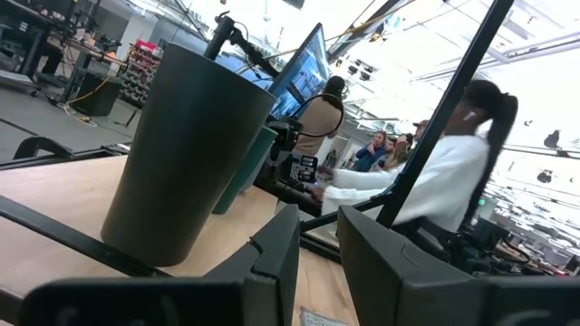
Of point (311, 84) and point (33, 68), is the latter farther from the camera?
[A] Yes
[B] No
[A] Yes
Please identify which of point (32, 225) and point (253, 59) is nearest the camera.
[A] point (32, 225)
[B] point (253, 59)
[A] point (32, 225)
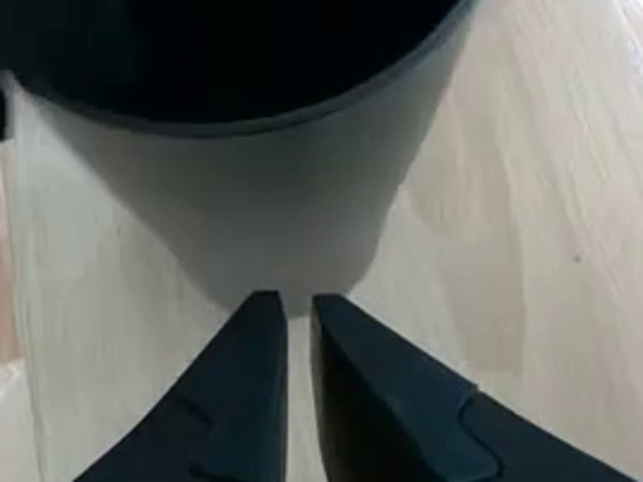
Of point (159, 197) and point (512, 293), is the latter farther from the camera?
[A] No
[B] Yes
[B] Yes
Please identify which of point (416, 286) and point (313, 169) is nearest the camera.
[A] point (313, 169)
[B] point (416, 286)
[A] point (313, 169)
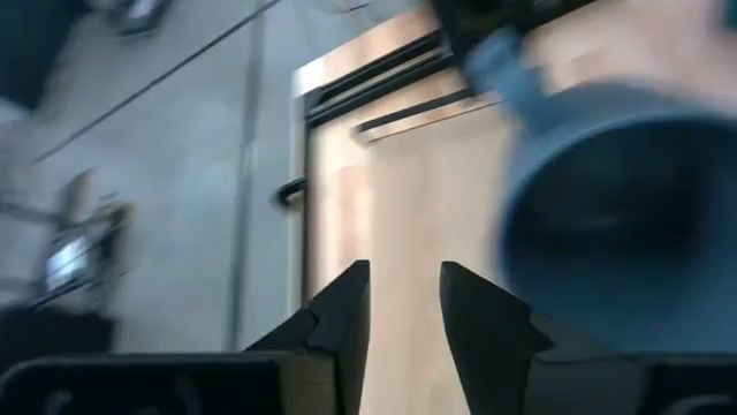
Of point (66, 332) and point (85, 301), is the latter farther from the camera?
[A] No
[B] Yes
[B] Yes
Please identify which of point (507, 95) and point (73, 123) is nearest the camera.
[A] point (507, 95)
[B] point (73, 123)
[A] point (507, 95)
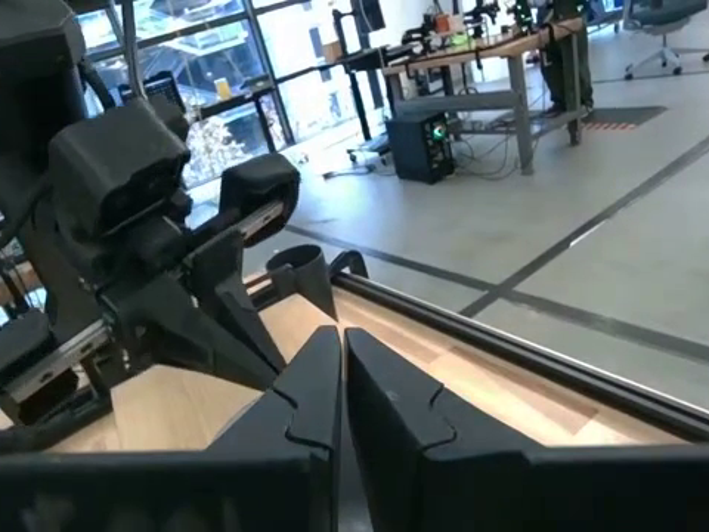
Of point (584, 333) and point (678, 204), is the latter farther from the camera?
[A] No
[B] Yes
[B] Yes
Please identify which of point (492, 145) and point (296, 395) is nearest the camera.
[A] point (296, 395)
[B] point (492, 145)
[A] point (296, 395)
